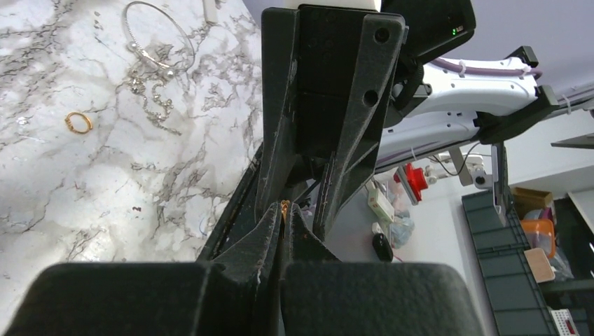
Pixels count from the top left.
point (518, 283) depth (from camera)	203.3cm.
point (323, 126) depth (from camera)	20.2cm.
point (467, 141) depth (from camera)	47.2cm.
